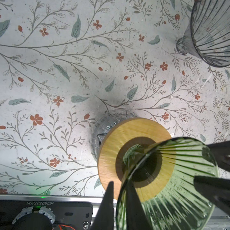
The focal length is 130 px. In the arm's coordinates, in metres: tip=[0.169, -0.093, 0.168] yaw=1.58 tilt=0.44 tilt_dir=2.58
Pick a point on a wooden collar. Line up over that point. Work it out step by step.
Wooden collar: at (120, 139)
Going straight down, the gripper lands at: (106, 158)
Gap right in the picture ≈ 0.016 m
Gap up in the picture ≈ 0.020 m
Picture right, in the arm's axes = (cos(yaw), sin(yaw)) = (cos(1.58), sin(1.58)) = (-0.009, 1.000)
Picture up, in the arm's axes = (-sin(yaw), cos(yaw)) = (-1.000, -0.009)
Move = gap right × picture right + gap up × picture up = 0.016 × (-0.009, 1.000) + 0.020 × (-1.000, -0.009) = (-0.020, 0.016) m
Target = tip + move = (0.169, -0.093) + (-0.020, 0.016) = (0.149, -0.077) m
Length of the move = √((-0.020)² + 0.016²) = 0.026 m
Lined up before moving (within 0.02 m)? 0.026 ≥ 0.02, so no
